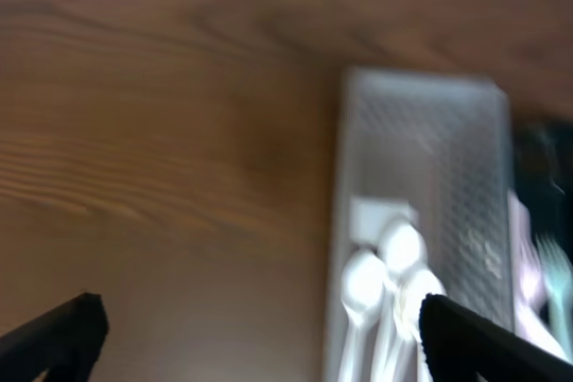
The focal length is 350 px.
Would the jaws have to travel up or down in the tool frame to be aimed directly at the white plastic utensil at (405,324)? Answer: Down
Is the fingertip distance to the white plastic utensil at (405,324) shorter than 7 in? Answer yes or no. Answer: No
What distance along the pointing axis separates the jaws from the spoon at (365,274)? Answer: Approx. 0.197 m
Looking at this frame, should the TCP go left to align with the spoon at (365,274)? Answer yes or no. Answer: No
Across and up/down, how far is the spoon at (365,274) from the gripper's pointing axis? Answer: Right 0.105 m, down 0.149 m
